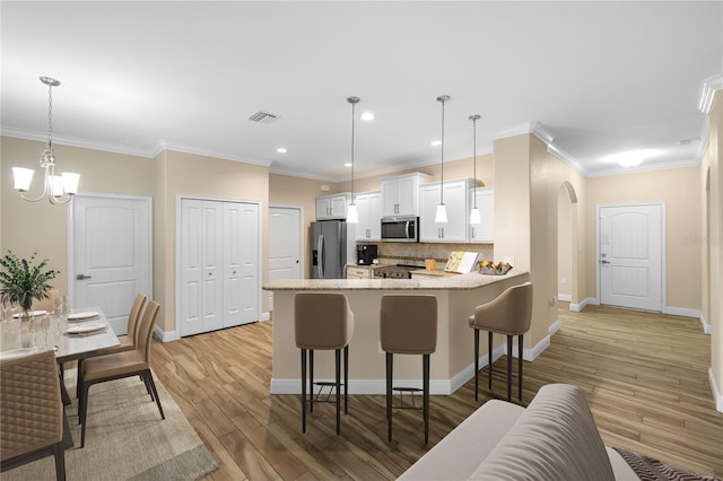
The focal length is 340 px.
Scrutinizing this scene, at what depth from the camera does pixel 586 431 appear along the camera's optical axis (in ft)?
3.89

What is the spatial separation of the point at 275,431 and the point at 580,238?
6.29 meters

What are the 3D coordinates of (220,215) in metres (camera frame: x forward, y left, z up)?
(5.05, 2.12, 0.38)

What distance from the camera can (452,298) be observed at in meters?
3.09

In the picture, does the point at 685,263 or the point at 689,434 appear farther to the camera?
the point at 685,263

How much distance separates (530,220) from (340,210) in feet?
11.5

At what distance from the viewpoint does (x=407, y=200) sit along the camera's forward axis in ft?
17.9

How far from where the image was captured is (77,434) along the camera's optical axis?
95.6 inches

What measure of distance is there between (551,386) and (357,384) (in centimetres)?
191

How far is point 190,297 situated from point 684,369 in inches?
237

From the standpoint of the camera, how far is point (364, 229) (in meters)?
6.30

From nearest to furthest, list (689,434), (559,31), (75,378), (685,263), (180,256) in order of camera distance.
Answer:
(559,31)
(689,434)
(75,378)
(180,256)
(685,263)

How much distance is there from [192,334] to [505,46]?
16.3 ft

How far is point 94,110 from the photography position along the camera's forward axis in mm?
3361

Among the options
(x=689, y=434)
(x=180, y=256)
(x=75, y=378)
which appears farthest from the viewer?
(x=180, y=256)

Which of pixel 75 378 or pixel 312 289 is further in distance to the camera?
pixel 75 378

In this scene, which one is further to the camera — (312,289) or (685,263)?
(685,263)

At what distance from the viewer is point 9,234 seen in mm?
3855

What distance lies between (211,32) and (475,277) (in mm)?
3005

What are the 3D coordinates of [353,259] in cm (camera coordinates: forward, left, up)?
(632, 16, -35)

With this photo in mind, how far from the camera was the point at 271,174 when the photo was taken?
20.3 feet

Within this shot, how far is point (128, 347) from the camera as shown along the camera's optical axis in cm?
294

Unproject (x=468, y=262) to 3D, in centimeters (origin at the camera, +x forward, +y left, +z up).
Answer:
(477, -152, -31)
